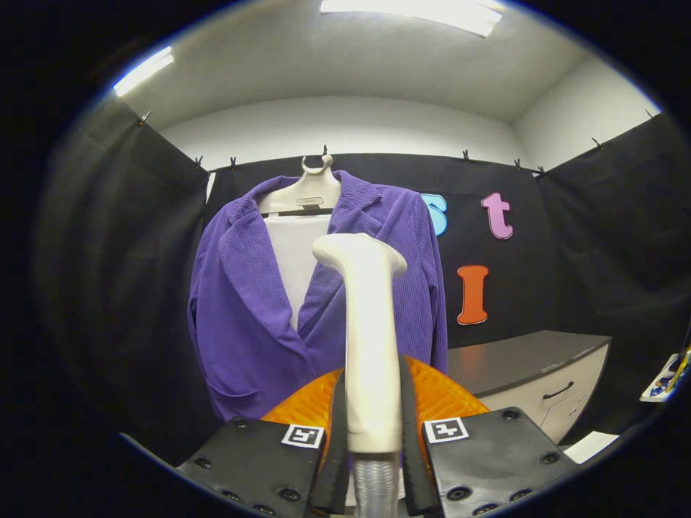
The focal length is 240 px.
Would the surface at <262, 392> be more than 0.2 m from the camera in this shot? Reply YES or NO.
YES
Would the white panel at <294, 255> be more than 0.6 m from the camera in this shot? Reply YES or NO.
NO
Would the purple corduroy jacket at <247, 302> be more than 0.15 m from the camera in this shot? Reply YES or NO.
YES
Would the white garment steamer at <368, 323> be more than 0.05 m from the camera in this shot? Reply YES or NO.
YES
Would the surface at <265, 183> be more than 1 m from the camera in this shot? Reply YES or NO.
NO
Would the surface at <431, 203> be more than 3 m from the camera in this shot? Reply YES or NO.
NO
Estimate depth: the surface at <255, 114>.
Estimated at 1.588 m.
